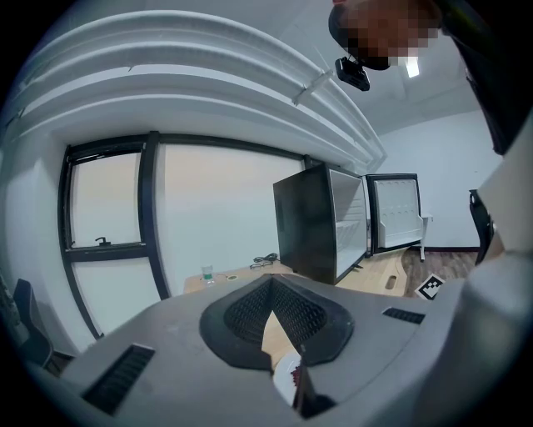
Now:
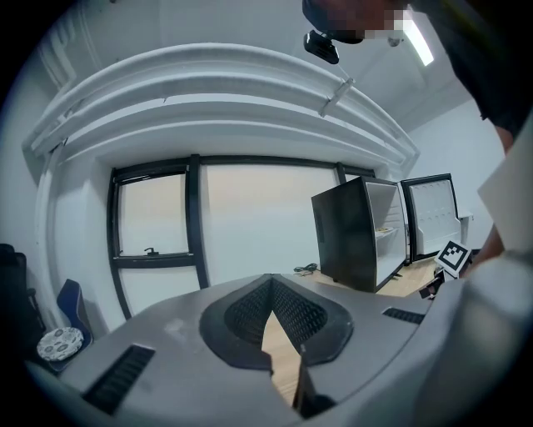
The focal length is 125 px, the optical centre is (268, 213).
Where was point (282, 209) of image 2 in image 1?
[245, 197]
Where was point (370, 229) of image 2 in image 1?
[331, 220]
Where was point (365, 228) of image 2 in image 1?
[326, 218]
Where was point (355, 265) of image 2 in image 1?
[315, 255]
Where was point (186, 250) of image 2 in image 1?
[138, 239]
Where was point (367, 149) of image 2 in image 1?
[336, 145]
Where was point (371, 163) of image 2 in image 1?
[338, 159]
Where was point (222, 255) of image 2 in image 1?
[178, 245]
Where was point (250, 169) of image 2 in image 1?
[213, 152]
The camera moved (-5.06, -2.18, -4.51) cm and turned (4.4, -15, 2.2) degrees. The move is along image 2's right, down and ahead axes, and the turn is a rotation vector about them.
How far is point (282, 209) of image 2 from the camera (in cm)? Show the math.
In image 1: (245, 197)
Lens distortion: small
Without the rotation = (245, 197) rotated by (-4.4, 15, -2.2) degrees = (278, 207)
Shift in x = 278 − 282 = -4 px, too small to triangulate
Estimated depth ≈ 120.3 cm
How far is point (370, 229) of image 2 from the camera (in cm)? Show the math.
In image 1: (331, 220)
Lens distortion: too large to triangulate
Estimated depth ≈ 38.4 cm
